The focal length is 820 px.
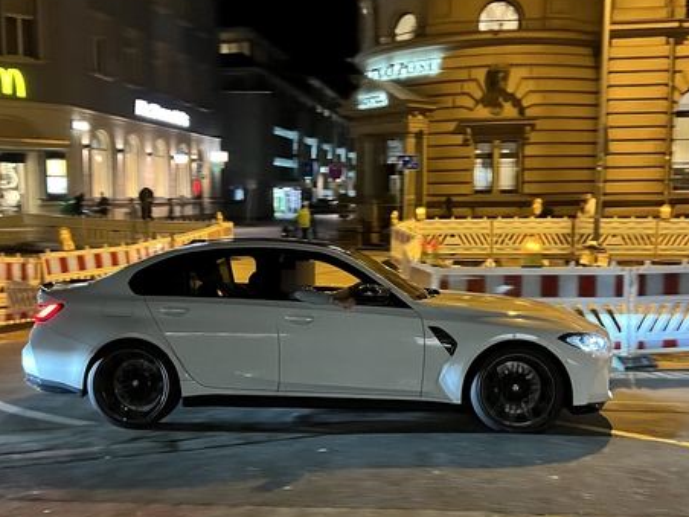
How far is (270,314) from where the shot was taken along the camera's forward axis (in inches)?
260

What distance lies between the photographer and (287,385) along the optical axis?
662 cm

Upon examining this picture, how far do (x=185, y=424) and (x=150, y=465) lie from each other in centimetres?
107

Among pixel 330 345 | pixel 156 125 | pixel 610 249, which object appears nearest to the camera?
pixel 330 345

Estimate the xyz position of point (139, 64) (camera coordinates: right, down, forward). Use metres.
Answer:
(-9.67, -9.11, 39.02)

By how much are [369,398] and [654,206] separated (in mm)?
22488

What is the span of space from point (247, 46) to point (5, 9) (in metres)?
25.4

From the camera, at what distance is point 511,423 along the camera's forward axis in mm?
6558

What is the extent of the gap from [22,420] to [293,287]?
262 centimetres

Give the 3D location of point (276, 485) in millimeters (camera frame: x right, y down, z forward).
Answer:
(-449, 1503, 5407)

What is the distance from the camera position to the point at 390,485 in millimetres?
5393

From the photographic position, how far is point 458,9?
26815 mm

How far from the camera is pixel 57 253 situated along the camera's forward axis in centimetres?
1307

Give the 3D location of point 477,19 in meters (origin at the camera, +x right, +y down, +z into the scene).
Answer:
(4.30, -7.71, 26.86)

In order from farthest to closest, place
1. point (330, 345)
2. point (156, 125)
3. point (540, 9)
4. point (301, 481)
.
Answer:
point (156, 125) → point (540, 9) → point (330, 345) → point (301, 481)

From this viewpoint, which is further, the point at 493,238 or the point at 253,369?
the point at 493,238

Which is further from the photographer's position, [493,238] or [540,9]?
[540,9]

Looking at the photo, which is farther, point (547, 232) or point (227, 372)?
point (547, 232)

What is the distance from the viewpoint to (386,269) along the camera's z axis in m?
7.12

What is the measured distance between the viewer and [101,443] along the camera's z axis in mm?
6351

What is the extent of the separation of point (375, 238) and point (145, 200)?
7.61 meters

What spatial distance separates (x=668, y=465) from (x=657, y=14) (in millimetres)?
23368

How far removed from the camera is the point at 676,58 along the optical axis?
26216 millimetres
